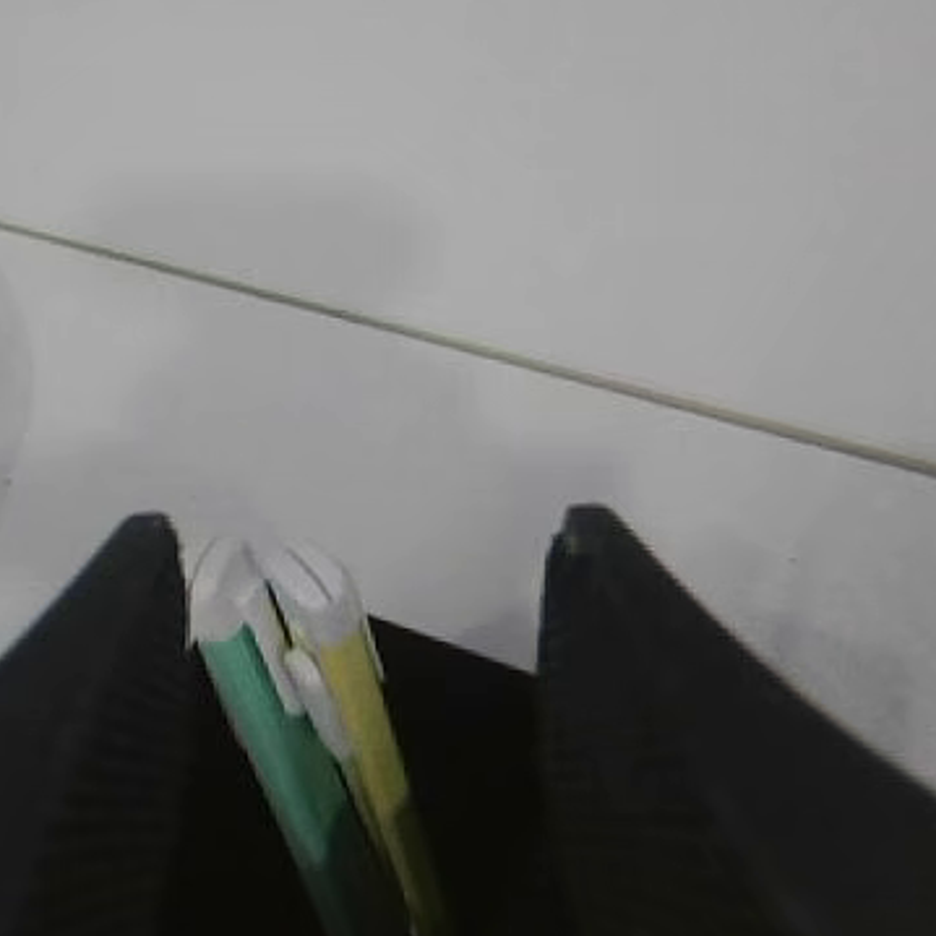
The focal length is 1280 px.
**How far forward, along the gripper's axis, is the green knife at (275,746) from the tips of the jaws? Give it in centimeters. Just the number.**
6.3

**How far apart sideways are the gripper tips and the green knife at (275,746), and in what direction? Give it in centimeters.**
left: 1.3

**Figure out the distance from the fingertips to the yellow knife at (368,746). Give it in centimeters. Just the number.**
10.9

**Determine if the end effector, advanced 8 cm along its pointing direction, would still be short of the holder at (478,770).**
no

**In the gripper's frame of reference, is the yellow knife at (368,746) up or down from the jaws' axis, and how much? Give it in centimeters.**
down: 8.8

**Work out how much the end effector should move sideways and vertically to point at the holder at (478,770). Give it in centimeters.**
right: 2.1 / down: 9.0

